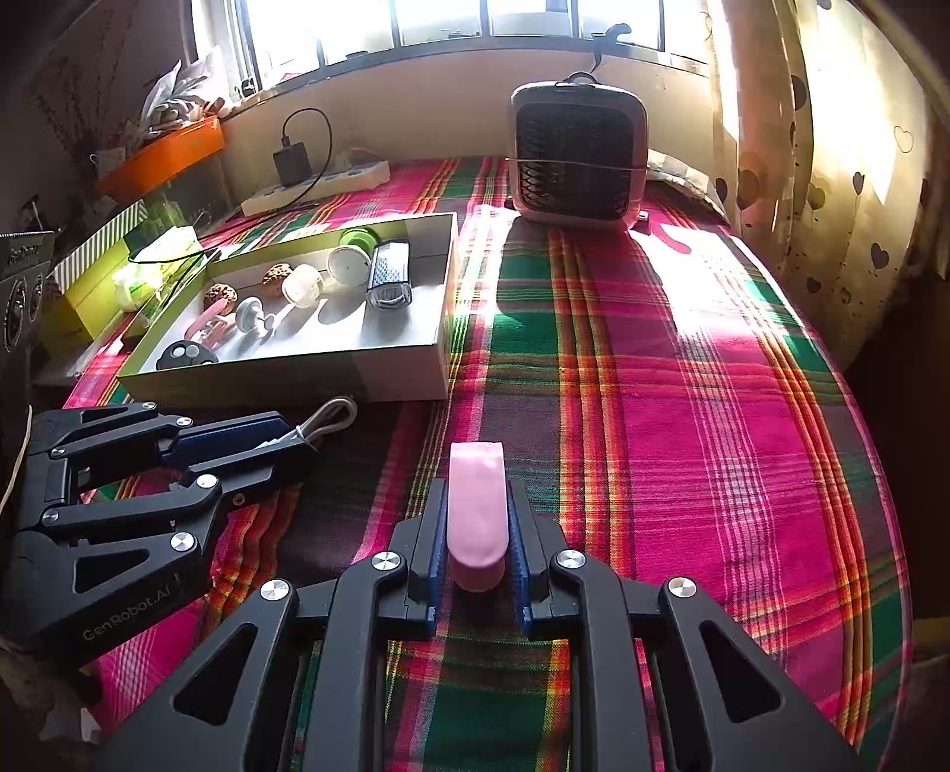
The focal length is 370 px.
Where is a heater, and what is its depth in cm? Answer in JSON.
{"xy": [579, 160], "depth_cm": 23.6}
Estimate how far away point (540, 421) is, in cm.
16.4
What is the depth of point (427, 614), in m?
0.068
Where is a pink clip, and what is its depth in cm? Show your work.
Pixel: (475, 516)
Endpoints: (446, 517), (509, 517)
Apparent size = 509 - 446 = 63 px
True size ≈ 1.8 cm
Depth = focal length · true size / apparent size = 370 · 1.8 / 63 = 10.6 cm
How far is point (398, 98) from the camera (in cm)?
43.4
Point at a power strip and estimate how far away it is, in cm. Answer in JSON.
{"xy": [341, 182], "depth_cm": 42.5}
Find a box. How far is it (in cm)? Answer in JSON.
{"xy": [355, 370], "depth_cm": 15.9}
